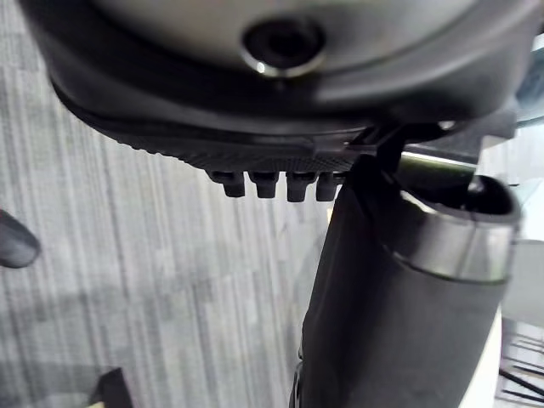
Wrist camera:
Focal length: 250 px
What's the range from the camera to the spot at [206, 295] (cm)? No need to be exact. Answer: 69 cm
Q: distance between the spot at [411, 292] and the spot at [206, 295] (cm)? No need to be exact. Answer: 71 cm
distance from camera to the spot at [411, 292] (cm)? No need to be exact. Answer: 5 cm
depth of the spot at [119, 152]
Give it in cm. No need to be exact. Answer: 56 cm
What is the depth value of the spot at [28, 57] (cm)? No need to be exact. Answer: 47 cm
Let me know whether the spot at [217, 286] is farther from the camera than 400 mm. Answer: Yes
